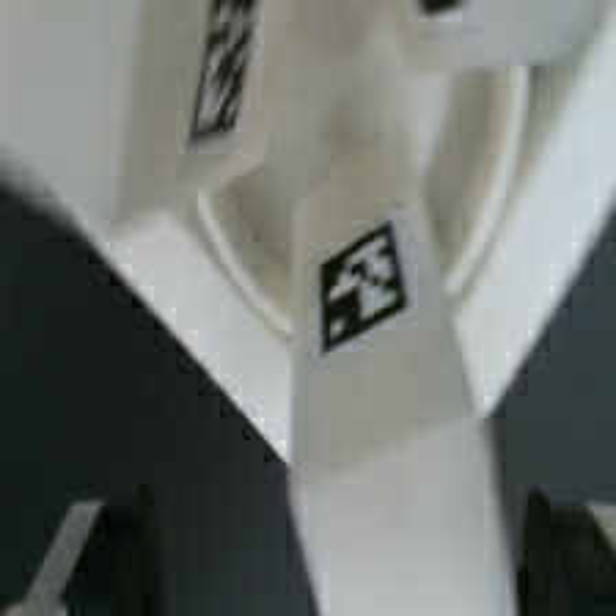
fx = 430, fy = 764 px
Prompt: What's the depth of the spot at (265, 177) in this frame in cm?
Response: 15.5

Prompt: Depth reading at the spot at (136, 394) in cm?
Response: 18.7

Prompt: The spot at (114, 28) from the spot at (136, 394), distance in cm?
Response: 13.7

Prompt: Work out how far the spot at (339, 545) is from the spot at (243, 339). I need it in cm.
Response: 7.2

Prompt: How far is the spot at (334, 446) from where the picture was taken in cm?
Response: 8.4

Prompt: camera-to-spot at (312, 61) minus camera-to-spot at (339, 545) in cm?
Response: 6.4

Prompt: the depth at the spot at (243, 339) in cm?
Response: 14.6

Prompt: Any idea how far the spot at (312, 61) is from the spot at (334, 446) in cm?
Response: 8.7

